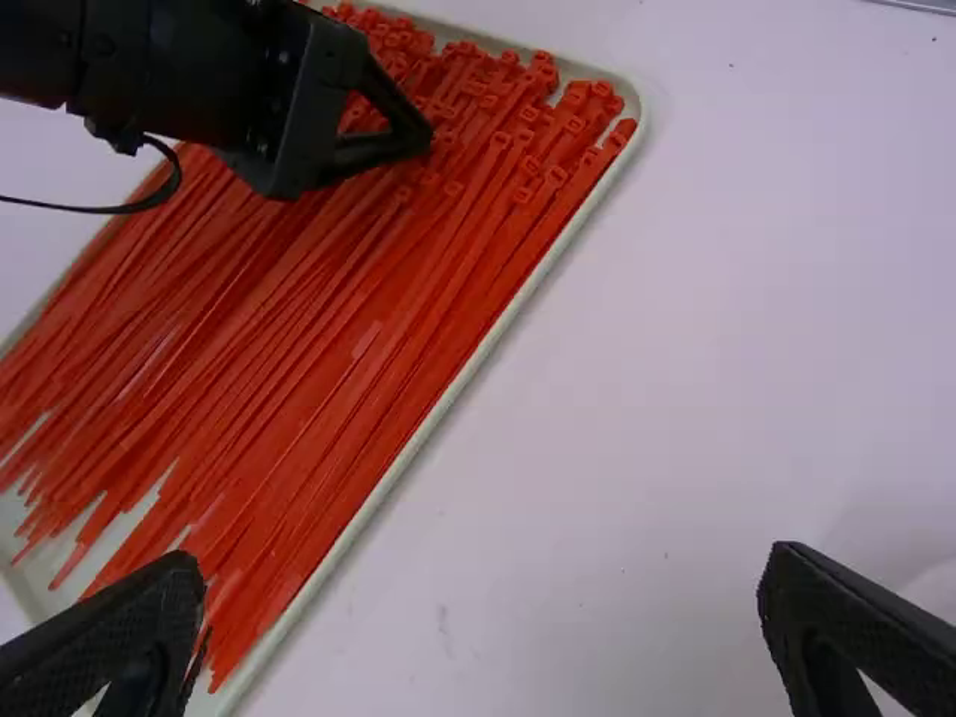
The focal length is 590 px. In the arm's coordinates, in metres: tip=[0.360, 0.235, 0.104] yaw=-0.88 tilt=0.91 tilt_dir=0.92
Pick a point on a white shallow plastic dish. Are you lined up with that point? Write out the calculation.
White shallow plastic dish: at (27, 581)
Where the gripper would land if lowered vertically: (590, 606)
Error right in the picture ~ -0.276 m
Error up in the picture ~ 0.014 m
Picture right, in the arm's axes = (cos(yaw), sin(yaw)) = (cos(-0.88), sin(-0.88)) = (0.637, -0.771)
Picture up, in the arm's axes = (-sin(yaw), cos(yaw)) = (0.771, 0.637)
Move = error right * picture right + error up * picture up = -0.276 * (0.637, -0.771) + 0.014 * (0.771, 0.637) = (-0.165, 0.222) m
Target = tip + move = (0.360, 0.235) + (-0.165, 0.222) = (0.195, 0.457) m
Distance to move = sqrt((-0.165)**2 + 0.222**2) = 0.277 m
Lined up (within 0.02 m)? 0.277 >= 0.02, so no
